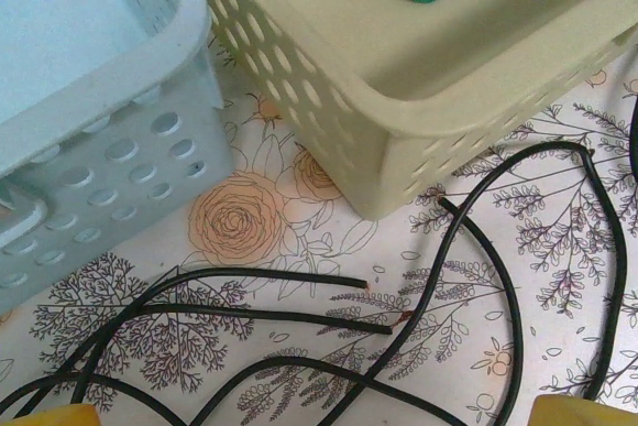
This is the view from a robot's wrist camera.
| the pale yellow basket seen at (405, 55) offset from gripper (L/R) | 4.0 centimeters to the right |
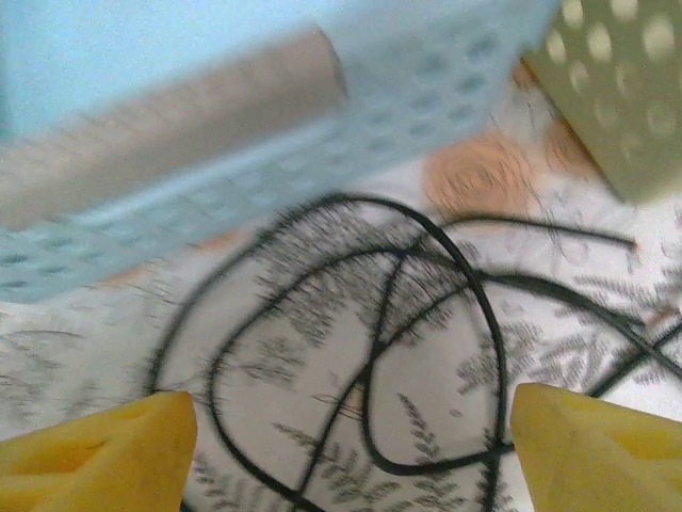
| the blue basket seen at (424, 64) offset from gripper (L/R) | 1.8 centimeters to the right |
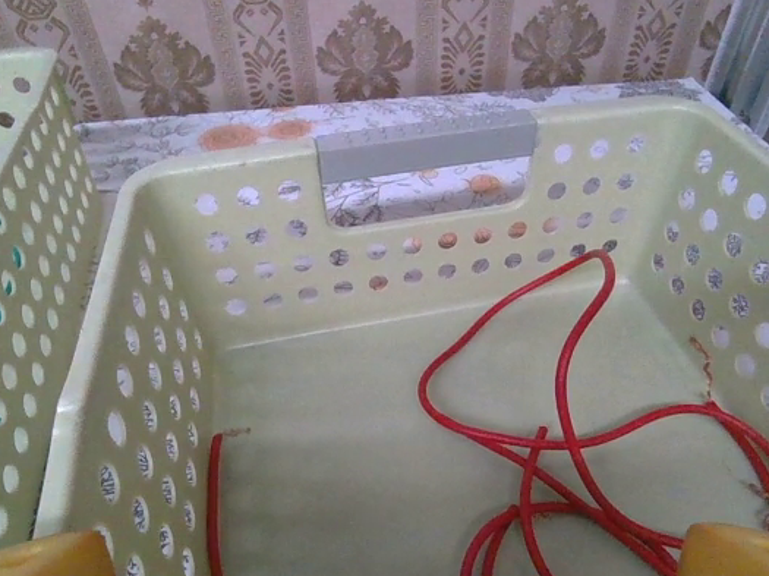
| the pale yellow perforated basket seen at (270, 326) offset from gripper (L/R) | 5.0 centimeters to the left |
